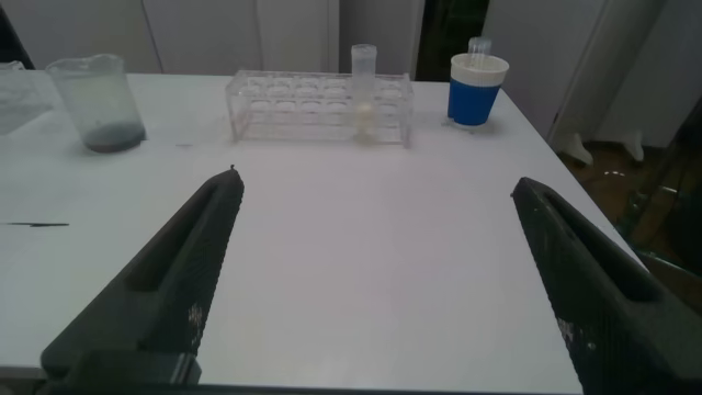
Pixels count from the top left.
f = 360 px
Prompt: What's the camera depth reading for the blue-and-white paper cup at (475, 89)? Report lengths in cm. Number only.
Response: 48.3

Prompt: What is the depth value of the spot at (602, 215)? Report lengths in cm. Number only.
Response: 38.3

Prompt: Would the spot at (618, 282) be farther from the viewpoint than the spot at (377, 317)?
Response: No

